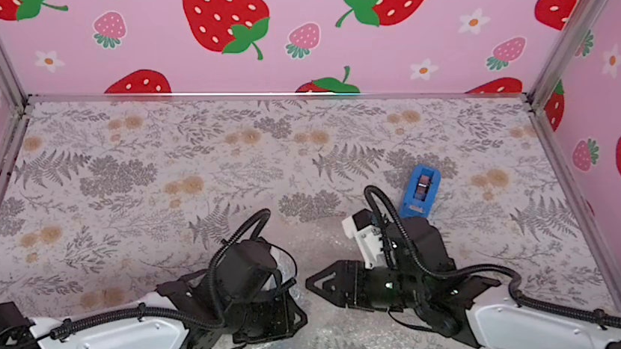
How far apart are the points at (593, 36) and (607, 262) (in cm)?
44.6
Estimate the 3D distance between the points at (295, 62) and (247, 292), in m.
0.647
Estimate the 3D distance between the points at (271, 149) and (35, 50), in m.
0.551
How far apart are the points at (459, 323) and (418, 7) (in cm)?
67.9
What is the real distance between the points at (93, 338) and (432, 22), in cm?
92.2
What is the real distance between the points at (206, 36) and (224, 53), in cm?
5.7
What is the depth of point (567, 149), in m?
1.188
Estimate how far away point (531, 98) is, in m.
1.268
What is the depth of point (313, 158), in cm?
113.5
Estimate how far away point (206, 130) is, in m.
1.184
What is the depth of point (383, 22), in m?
1.133
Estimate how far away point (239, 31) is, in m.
1.151
